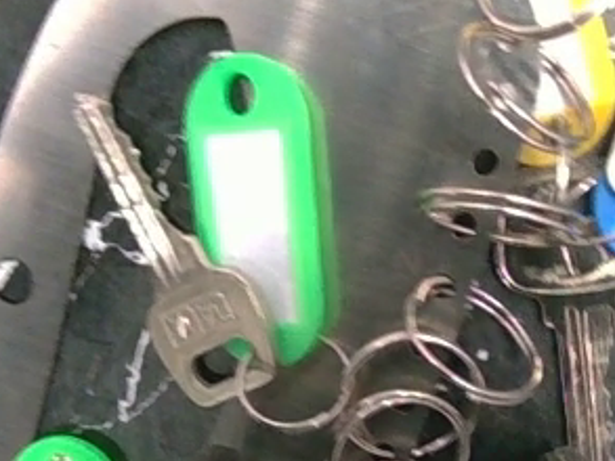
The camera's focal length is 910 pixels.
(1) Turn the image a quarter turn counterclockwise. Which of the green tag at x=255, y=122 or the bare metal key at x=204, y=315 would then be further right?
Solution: the bare metal key
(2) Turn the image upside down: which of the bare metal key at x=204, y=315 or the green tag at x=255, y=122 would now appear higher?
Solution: the bare metal key
